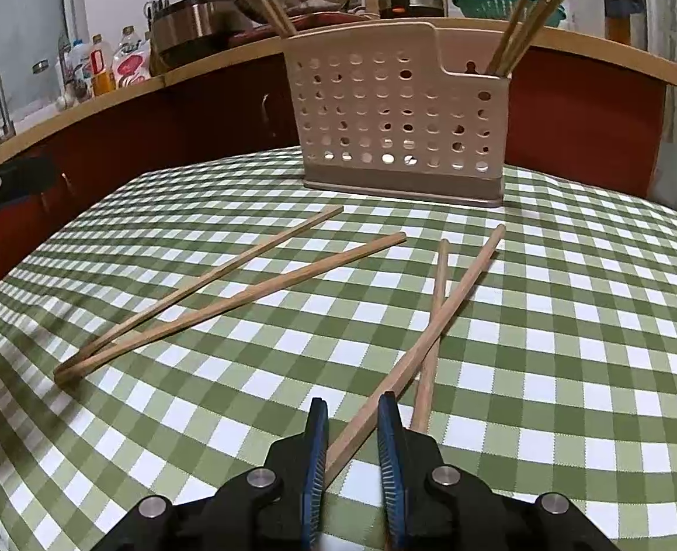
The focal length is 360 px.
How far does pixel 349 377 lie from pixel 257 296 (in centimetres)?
8.0

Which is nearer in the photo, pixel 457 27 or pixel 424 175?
pixel 424 175

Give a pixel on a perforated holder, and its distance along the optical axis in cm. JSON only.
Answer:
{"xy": [395, 117], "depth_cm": 25.8}

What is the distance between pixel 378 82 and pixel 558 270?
18.4 cm

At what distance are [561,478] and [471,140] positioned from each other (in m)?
0.231

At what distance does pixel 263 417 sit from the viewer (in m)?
0.134

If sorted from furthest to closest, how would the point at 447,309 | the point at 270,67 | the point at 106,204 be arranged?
1. the point at 270,67
2. the point at 106,204
3. the point at 447,309

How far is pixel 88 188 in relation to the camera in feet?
2.155

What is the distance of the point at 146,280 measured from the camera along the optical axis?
0.790ft

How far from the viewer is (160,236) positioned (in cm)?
29.7

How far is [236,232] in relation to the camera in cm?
27.7

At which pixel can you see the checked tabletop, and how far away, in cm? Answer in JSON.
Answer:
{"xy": [611, 335], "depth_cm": 14.4}

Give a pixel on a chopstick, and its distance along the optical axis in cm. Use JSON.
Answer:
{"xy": [424, 335], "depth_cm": 15.5}

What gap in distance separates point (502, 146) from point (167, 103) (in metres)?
0.889

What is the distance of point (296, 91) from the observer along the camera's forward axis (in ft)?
0.934

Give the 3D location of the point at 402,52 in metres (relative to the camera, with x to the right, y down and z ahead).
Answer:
(0.044, -0.163, 0.222)

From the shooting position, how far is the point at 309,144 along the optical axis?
12.31 inches

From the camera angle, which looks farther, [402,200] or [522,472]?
[402,200]

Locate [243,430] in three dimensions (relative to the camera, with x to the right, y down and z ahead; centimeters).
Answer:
(-3.8, 6.1, 13.0)

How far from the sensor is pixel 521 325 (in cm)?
15.9
